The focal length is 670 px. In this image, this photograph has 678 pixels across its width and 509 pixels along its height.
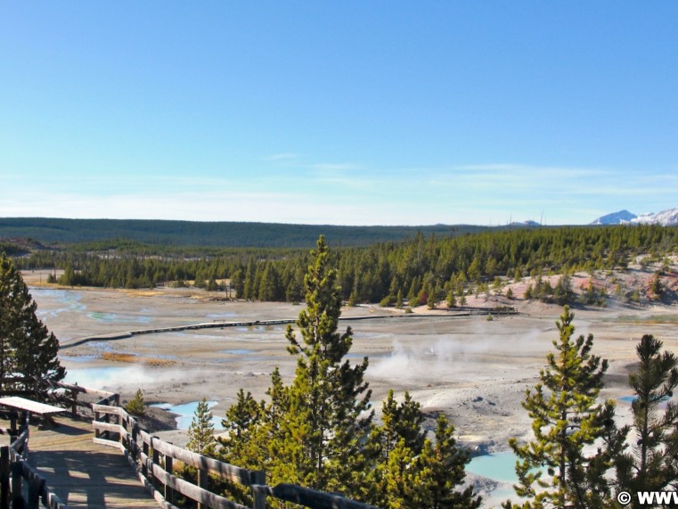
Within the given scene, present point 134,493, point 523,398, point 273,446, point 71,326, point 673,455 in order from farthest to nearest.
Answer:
point 71,326
point 523,398
point 273,446
point 134,493
point 673,455

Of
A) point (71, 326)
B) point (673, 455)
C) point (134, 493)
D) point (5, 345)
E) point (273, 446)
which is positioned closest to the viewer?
point (673, 455)

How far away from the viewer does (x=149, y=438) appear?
34.4ft

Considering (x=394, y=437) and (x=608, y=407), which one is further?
(x=394, y=437)

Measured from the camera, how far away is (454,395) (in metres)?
34.3

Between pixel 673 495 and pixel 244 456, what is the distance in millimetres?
11368

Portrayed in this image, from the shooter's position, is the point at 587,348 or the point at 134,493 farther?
the point at 587,348

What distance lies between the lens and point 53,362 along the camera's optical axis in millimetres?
27758

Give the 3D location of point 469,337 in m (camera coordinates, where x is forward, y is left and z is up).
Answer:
(63.35, -12.34, -7.81)

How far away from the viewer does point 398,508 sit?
14.1 m

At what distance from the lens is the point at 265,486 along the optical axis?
7017mm

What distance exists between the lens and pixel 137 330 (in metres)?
65.6

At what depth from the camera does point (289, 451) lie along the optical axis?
596 inches

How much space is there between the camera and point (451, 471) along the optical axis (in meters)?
14.2

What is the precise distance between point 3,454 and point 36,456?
3968mm

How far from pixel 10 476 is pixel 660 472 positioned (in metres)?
8.02

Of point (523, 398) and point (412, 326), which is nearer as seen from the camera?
point (523, 398)

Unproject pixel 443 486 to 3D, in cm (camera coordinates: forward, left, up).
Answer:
(1417, -220, -488)

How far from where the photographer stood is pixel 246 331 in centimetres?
6732

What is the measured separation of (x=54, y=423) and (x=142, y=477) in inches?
238

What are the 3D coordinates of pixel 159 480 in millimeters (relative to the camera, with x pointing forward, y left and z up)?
(9816, 2605, -3294)

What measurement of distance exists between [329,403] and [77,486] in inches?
289

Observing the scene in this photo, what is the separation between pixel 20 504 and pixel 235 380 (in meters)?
32.6
